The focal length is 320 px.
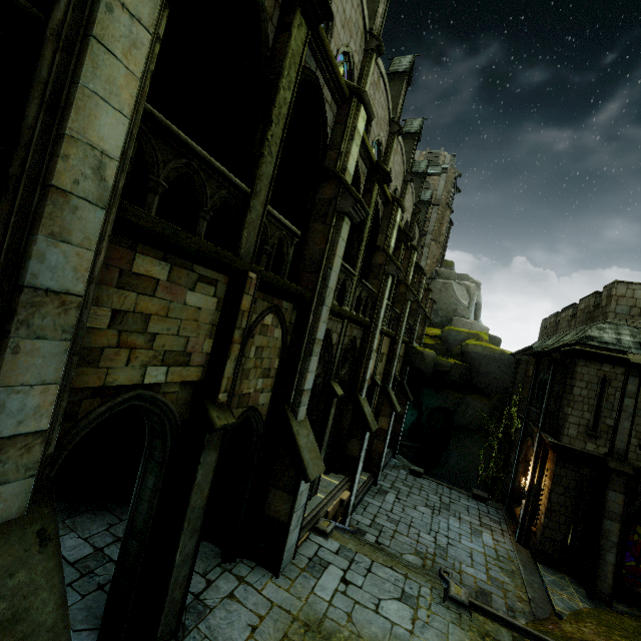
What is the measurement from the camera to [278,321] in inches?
293

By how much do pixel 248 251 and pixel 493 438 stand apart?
84.6 feet

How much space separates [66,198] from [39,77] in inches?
37.7

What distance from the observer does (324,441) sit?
10.8 meters

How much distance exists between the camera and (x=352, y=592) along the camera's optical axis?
7625mm

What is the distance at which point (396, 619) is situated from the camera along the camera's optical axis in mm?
7156

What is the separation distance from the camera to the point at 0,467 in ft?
9.16

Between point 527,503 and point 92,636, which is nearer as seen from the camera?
point 92,636

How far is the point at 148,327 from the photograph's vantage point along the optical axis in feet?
14.3

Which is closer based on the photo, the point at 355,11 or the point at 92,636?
the point at 92,636

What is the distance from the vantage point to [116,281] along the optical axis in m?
3.86

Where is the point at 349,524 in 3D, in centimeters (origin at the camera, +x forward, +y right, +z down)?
(1362, 121, 866)

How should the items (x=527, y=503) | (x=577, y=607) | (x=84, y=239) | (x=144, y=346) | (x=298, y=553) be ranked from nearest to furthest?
(x=84, y=239) < (x=144, y=346) < (x=298, y=553) < (x=577, y=607) < (x=527, y=503)

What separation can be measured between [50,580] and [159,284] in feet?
10.7

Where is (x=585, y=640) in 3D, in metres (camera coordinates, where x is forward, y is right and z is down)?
(9.62, 7.96, 9.61)

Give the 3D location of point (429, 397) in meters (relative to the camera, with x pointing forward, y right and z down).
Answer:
(28.89, 9.80, 6.91)

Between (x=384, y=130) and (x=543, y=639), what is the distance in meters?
23.1

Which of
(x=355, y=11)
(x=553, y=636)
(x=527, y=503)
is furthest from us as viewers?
(x=527, y=503)

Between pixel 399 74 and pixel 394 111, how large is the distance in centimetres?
257

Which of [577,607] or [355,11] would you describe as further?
[355,11]

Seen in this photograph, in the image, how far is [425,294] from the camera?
30359mm

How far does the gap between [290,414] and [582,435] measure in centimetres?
1359

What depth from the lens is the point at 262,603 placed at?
266 inches
